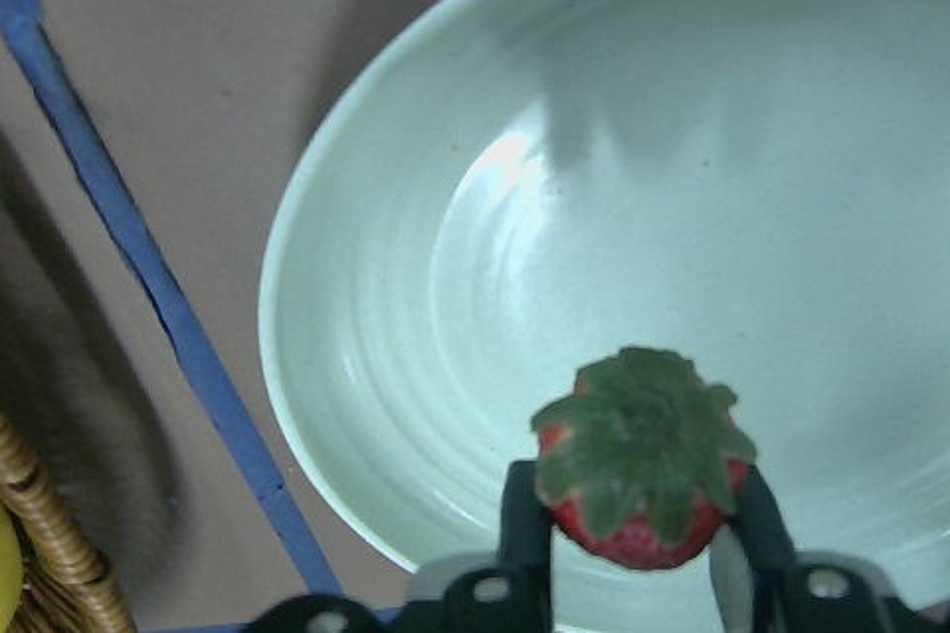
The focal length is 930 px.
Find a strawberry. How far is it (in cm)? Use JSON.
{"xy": [644, 457], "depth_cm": 13.8}
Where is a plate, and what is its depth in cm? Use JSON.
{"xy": [828, 131], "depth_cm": 17.3}
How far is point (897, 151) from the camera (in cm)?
17.7
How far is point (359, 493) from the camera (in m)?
0.210
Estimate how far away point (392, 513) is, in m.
0.217
